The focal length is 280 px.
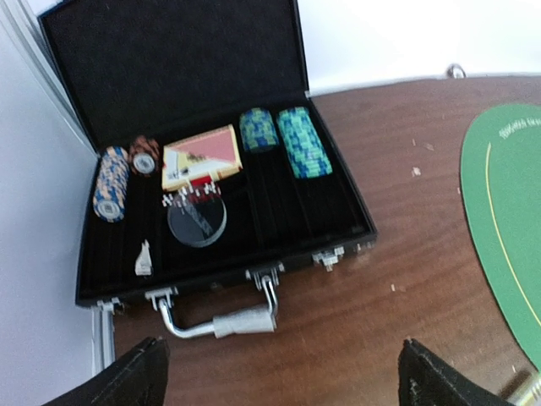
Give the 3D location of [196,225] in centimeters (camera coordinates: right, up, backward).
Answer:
(-8.0, -1.4, -27.2)

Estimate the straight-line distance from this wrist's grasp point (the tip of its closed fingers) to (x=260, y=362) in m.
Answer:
0.14

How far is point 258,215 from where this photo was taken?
272mm

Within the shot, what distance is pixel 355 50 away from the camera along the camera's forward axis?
36.4 cm

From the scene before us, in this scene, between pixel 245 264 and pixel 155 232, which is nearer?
pixel 245 264

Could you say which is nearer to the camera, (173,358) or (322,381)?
(322,381)

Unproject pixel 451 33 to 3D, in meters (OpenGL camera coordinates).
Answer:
(0.290, 0.297, -0.349)

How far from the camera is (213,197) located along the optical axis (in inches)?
11.05

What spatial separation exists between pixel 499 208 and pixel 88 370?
1.638 ft

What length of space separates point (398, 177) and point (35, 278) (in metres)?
0.40

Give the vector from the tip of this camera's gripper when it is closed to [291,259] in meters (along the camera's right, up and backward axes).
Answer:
(0.010, 0.014, -0.137)

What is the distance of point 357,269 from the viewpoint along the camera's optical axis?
250 millimetres

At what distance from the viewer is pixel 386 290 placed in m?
0.24

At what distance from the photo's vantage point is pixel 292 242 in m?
0.26

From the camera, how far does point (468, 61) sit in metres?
0.40

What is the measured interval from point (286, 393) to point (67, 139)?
41.5 cm

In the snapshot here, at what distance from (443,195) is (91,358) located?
44.4 cm

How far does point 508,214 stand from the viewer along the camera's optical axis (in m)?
0.25

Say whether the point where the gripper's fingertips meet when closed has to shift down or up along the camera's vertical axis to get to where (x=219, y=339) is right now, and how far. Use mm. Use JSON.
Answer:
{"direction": "down", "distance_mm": 60}

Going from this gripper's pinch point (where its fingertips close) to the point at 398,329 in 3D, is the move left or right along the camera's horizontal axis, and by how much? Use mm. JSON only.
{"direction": "right", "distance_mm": 103}

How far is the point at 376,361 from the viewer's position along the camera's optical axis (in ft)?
0.67

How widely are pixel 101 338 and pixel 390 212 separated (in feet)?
1.18

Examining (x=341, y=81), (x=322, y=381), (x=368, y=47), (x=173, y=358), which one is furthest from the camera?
(x=341, y=81)

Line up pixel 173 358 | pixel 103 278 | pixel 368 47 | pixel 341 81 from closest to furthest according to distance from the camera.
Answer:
pixel 173 358, pixel 103 278, pixel 368 47, pixel 341 81

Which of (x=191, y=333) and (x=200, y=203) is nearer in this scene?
(x=191, y=333)

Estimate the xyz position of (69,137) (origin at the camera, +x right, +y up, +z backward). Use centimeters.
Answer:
(-30.2, 10.8, -32.8)

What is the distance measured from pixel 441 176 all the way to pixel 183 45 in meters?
0.33
